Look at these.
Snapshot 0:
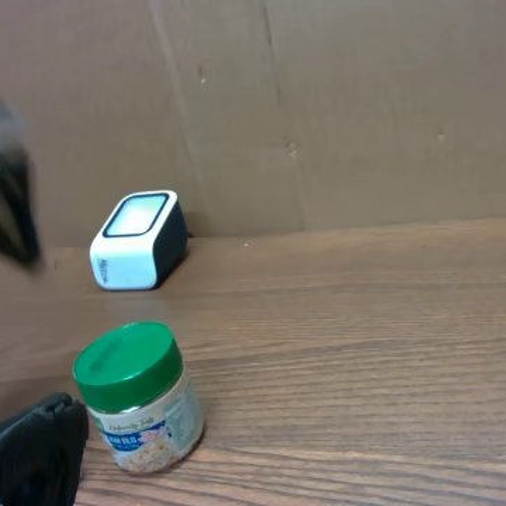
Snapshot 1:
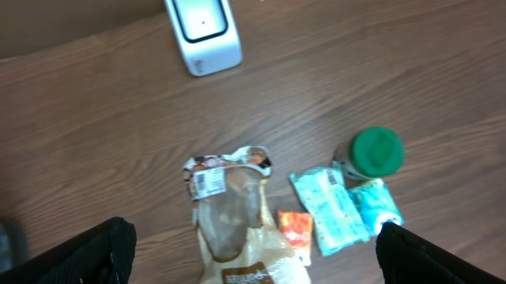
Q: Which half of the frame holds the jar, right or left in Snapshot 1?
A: right
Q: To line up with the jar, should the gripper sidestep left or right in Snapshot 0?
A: left
